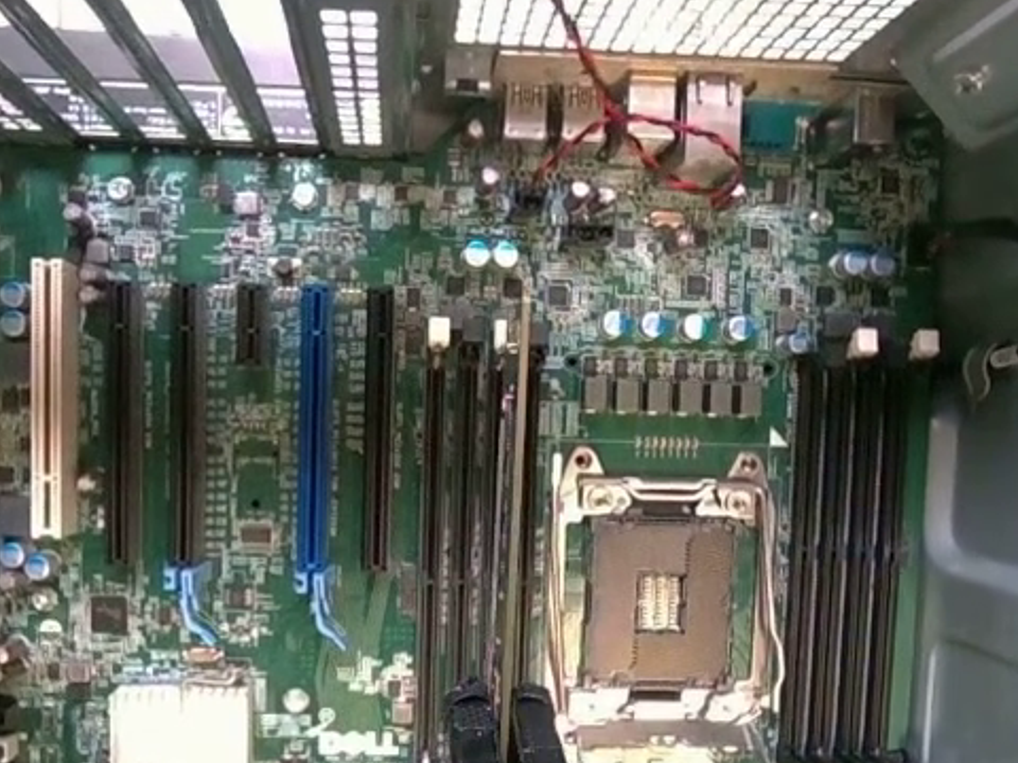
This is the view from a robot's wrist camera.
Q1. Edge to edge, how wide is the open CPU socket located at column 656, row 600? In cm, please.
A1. I'd say 7.6 centimetres.

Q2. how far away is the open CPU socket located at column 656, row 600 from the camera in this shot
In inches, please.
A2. Roughly 11.0 inches.

